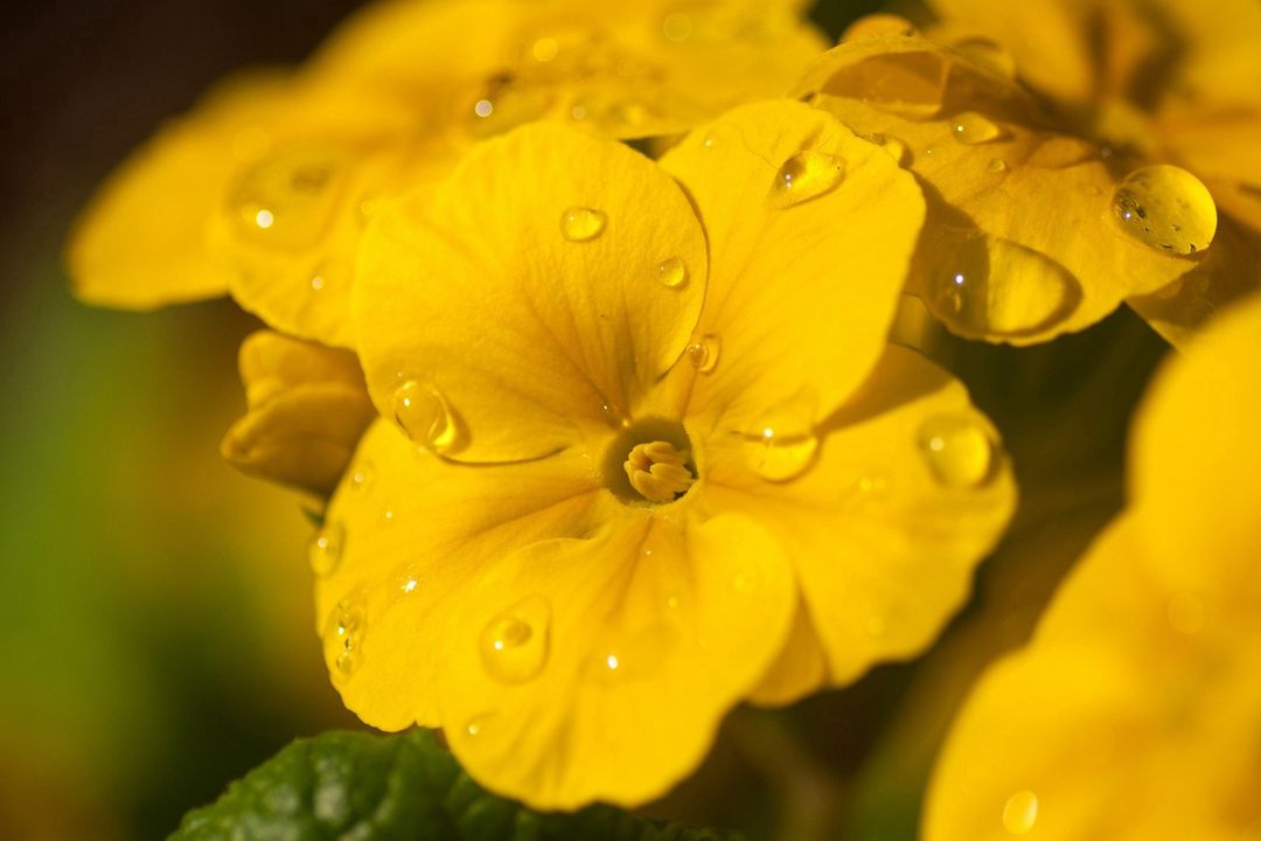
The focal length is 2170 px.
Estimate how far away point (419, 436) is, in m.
0.092
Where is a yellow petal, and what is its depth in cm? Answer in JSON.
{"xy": [994, 195], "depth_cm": 9.2}
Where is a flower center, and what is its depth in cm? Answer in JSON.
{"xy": [652, 463], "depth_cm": 9.3}
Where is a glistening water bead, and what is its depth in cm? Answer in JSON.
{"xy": [1167, 210], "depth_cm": 9.3}
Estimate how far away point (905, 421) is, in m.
0.085
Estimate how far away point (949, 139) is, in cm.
9.4
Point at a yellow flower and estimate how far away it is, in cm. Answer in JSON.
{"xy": [645, 449], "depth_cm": 9.3}
